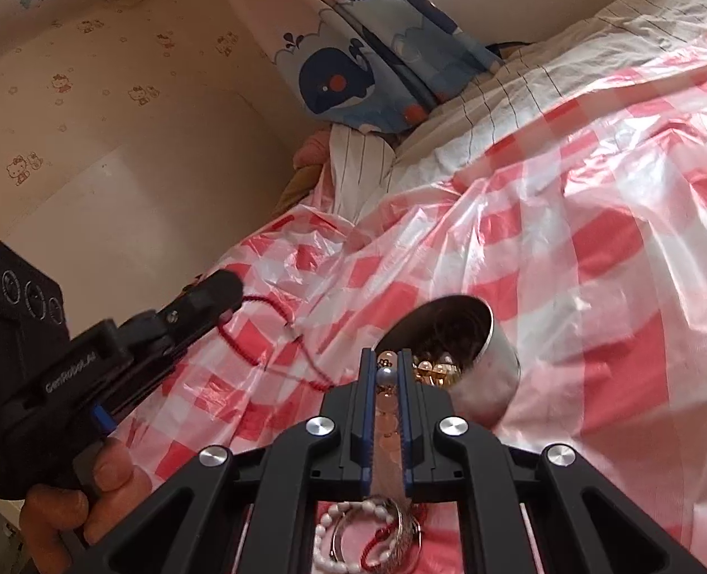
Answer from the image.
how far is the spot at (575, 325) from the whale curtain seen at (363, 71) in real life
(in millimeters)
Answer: 953 mm
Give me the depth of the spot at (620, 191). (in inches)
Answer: 8.2 in
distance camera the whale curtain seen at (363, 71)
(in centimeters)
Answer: 86.5 cm
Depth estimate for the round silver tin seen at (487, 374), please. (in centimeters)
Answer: 18.6 cm
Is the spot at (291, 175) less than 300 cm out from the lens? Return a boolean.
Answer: True
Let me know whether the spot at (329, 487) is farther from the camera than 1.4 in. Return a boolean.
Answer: True
